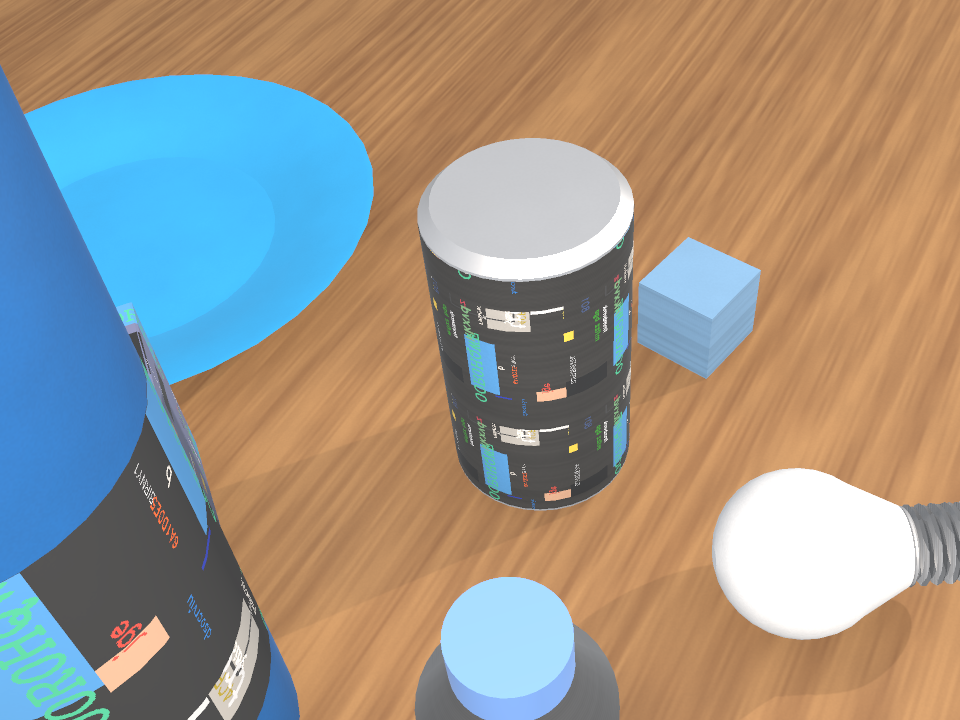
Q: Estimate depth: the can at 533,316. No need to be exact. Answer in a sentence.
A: It's about 12 inches away.
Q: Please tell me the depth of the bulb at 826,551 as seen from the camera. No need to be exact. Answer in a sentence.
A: The bulb at 826,551 sits about 12 inches away.
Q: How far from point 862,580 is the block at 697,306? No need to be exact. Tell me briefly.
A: Straight line: 5 inches.
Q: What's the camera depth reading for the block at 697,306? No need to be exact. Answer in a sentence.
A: The camera is 16 inches from the block at 697,306.
